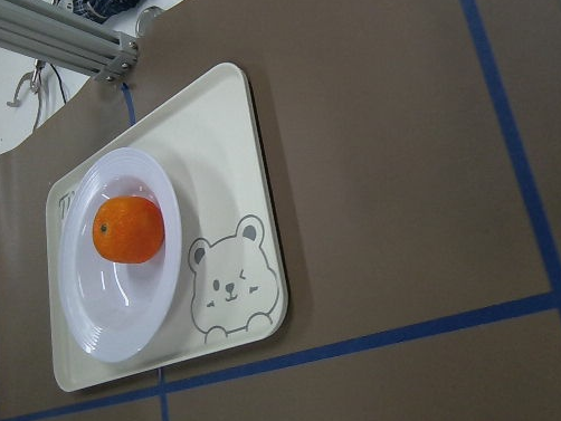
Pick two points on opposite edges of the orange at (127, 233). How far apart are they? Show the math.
Real size ≈ 6.8 cm
Opposite edges: (127, 195), (127, 262)
Size in pixels = 262 - 195 = 67 px
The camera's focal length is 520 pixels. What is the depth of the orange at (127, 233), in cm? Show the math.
Depth = focal length * real size / size in pixels = 520 * 6.8 / 67 = 52.8 cm
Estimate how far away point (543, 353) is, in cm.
31.1
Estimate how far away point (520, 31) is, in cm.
34.2
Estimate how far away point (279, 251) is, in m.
0.45
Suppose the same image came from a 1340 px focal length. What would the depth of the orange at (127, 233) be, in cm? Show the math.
Depth = focal length * real size / size in pixels = 1340 * 6.8 / 67 = 136.0 cm
